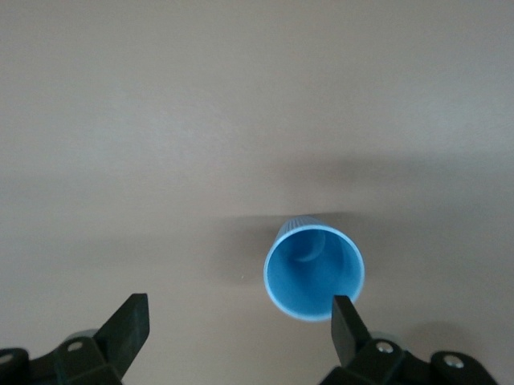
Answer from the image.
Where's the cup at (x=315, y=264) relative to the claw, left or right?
Right.

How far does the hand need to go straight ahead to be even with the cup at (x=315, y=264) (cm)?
Approx. 18.4 cm.

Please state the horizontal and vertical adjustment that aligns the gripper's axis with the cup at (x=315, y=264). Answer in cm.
Right 7.3 cm; down 3.1 cm.

